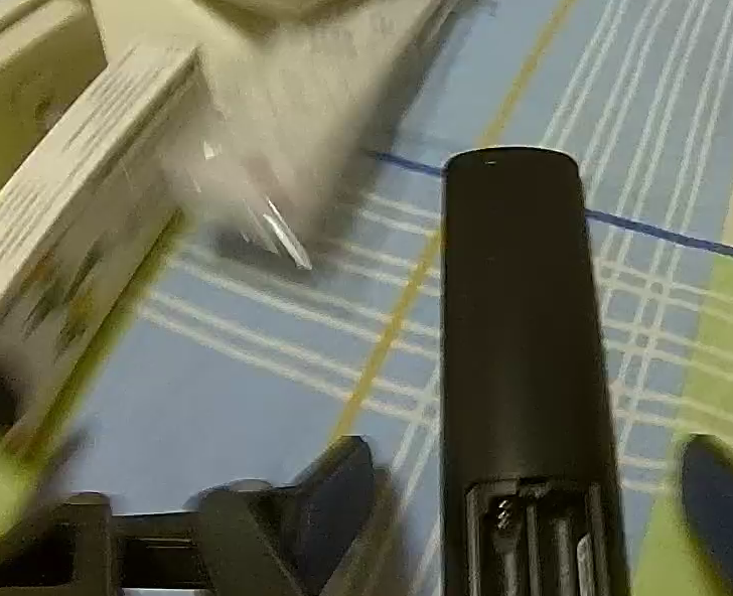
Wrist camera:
depth reading for the surface at [120, 455]: 18.5cm
depth at the surface at [256, 441]: 18.2cm
camera depth of the surface at [105, 126]: 19.3cm
the surface at [49, 165] depth (from camera): 18.8cm
the surface at [4, 374] camera distance: 16.5cm
